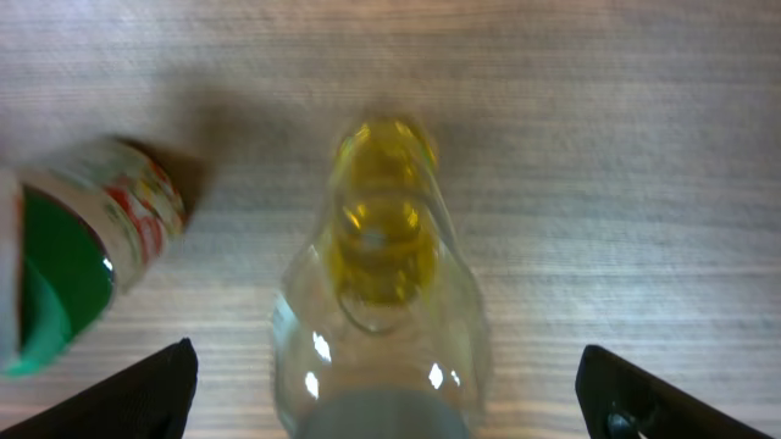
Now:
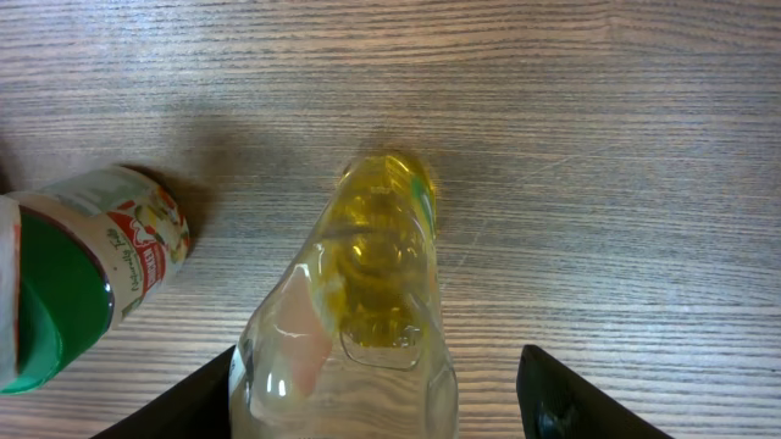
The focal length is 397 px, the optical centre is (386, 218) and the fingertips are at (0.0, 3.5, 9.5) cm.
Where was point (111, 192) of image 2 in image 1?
[104, 166]
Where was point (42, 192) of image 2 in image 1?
[31, 167]
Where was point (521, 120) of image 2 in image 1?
[523, 89]
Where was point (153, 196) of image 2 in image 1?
[146, 170]
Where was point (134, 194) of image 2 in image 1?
[128, 168]
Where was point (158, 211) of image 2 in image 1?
[152, 185]
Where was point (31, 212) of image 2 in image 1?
[25, 188]
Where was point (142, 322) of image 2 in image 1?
[134, 302]
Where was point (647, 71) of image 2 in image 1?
[645, 37]
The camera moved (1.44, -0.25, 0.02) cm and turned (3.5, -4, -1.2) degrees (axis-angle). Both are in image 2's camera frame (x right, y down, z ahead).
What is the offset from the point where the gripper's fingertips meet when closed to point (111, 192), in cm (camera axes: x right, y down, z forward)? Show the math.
In image 1: (104, 166)
Lens distortion: small
Corrected for the turn = (104, 166) rotated by (-3.5, 4, 1.2) degrees = (146, 187)
Shift in x = 146 - 111 = 35 px
Pixels from centre = 146 - 386 = -240 px
Depth = (focal length · move right - pixels from centre · move ahead) / shift = (397 · 1.44 - (-240) · 0.02) / 35 = (571.68 - (-4.8)) / 35 = 576.48 / 35 = 16.5 cm
Right of the camera ≈ -11.6 cm
Down from the camera ≈ -1.1 cm
From the fingertips = (right, down, depth) - fingertips = (-11.6, -1.1, 16.5) - (0.0, 3.5, 9.5) = (-11.6, -4.6, 7.0) cm
Would closing now pinch that exact spot? no
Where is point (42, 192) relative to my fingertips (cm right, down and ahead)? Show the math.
In image 1: (31, 167)
Lens distortion: small
Corrected for the turn = (31, 167) rotated by (-3.5, 4, 1.2) degrees = (81, 187)
Shift in x = 81 - 42 = 39 px
Pixels from centre = 81 - 386 = -305 px
Depth = (focal length · move right - pixels from centre · move ahead) / shift = (397 · 1.44 - (-305) · 0.02) / 39 = (571.68 - (-6.1)) / 39 = 577.78 / 39 = 14.8 cm
Right of the camera ≈ -13.0 cm
Down from the camera ≈ -1.0 cm
From the fingertips = (right, down, depth) - fingertips = (-13.0, -1.0, 14.8) - (0.0, 3.5, 9.5) = (-13.0, -4.5, 5.3) cm
Would closing now pinch that exact spot? no
